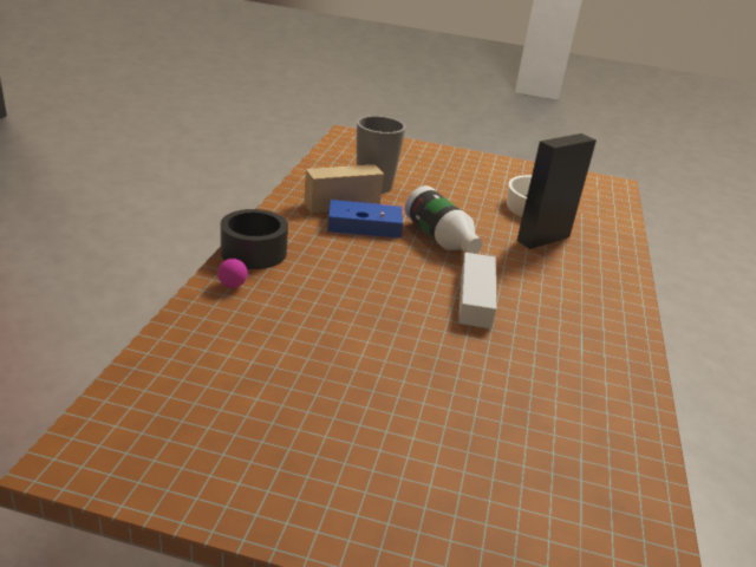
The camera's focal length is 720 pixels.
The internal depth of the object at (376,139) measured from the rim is 11.3 centimetres.
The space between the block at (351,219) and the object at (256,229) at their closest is 8.7 centimetres.
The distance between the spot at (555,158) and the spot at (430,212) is 20.7 centimetres.
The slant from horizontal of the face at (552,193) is 90°.
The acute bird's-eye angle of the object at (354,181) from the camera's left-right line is 23°.
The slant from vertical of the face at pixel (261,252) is 0°.
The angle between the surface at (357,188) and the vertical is 0°.
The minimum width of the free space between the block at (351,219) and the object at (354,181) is 1.0 centimetres.
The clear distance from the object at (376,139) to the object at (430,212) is 10.5 centimetres.
